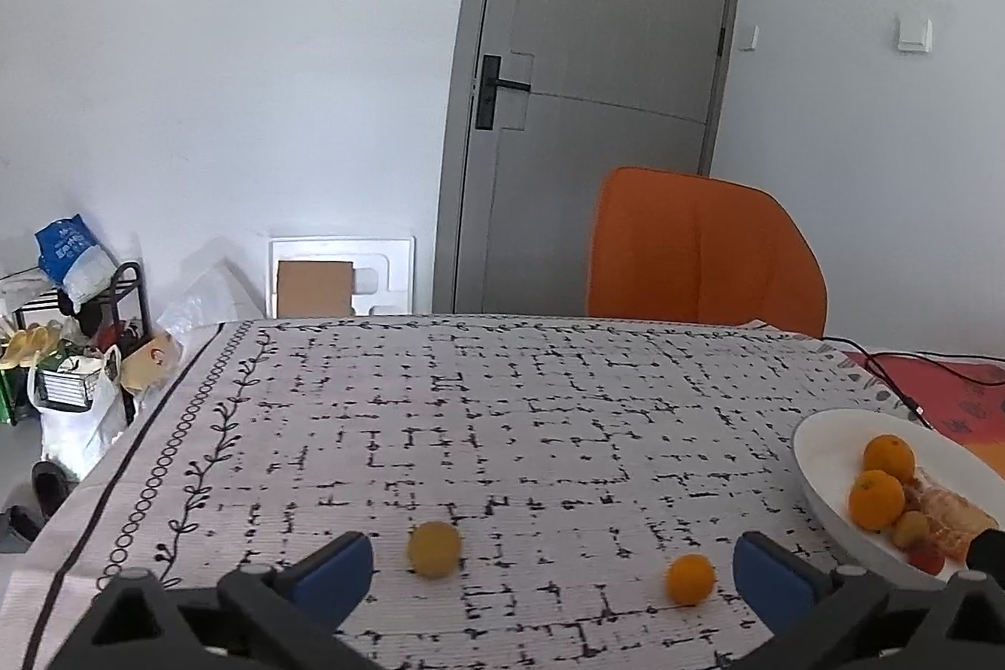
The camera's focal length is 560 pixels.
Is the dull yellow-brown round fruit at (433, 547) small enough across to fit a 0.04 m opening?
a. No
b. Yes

b. Yes

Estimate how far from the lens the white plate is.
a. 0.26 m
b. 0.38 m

b. 0.38 m

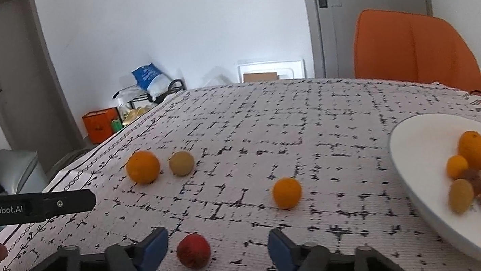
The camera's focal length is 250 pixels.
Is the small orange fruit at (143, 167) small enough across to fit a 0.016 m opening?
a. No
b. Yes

a. No

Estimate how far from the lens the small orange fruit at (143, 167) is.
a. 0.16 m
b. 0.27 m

b. 0.27 m

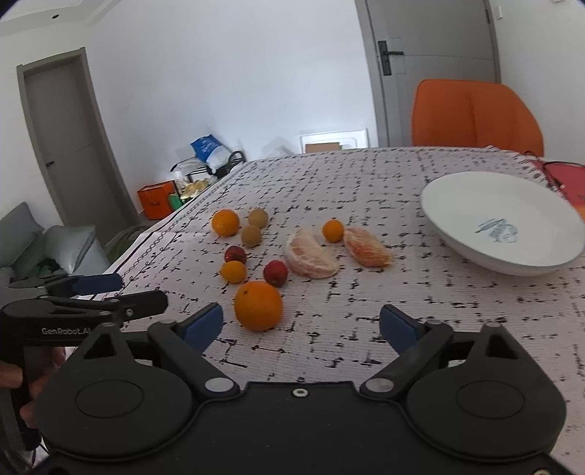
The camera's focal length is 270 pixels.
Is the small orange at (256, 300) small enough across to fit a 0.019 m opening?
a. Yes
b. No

b. No

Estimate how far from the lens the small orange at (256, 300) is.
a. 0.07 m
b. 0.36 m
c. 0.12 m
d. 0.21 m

d. 0.21 m

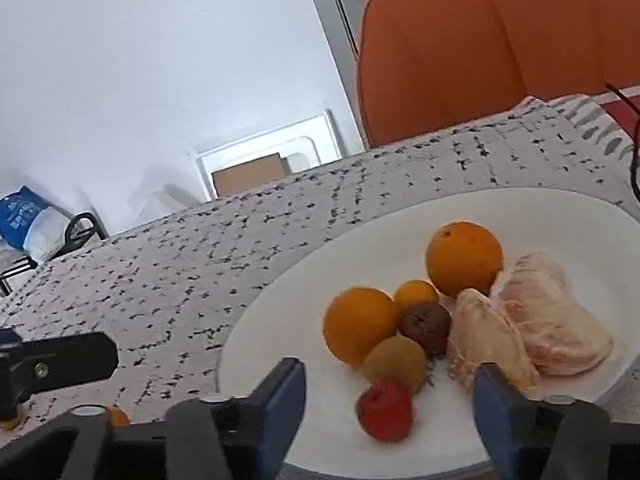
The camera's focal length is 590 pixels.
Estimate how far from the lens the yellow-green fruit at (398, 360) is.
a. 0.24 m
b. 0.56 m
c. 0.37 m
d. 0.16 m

a. 0.24 m

